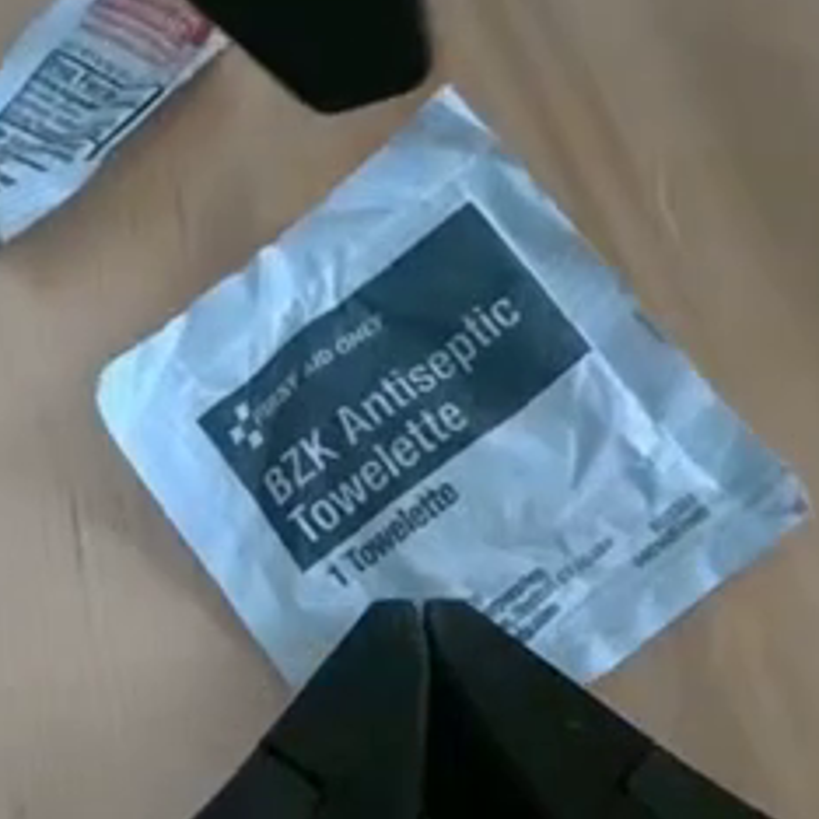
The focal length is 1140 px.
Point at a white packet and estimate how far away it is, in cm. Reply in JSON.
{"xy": [418, 425], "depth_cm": 9.9}
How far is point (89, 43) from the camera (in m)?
0.126
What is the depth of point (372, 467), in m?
0.099
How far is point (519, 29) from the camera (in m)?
0.119
